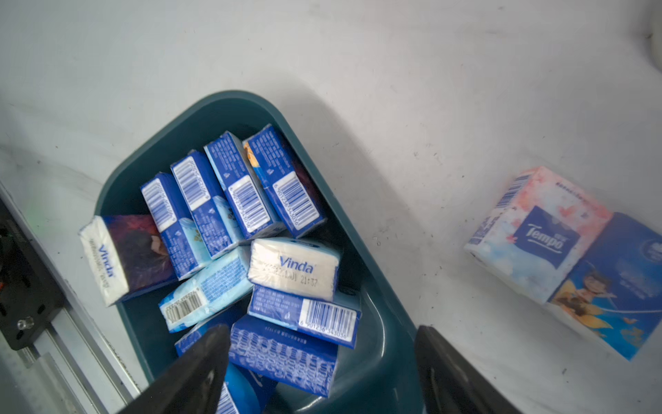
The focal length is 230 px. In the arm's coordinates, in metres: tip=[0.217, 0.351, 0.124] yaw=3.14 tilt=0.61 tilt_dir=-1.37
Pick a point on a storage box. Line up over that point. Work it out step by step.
Storage box: pixel (221, 104)
Going straight down, the gripper lands at: (336, 304)
Offset right in the image ≈ -0.081 m
Offset up in the image ≈ 0.127 m
Image right, in the arm's axes = (cos(yaw), sin(yaw)) = (cos(3.14), sin(3.14)) = (-1.000, 0.002)
Image up, in the arm's axes = (-sin(yaw), cos(yaw)) = (-0.002, -1.000)
Move = offset right × image right + offset up × image up = -0.081 × (-1.000, 0.002) + 0.127 × (-0.002, -1.000) = (0.081, -0.127) m
Goal = tip + move = (0.217, 0.351) + (0.081, -0.127) = (0.298, 0.224) m
Distance to move = √(0.081² + (-0.127)²) = 0.151 m
Lined up before moving (within 0.02 m)? 0.151 ≥ 0.02, so no
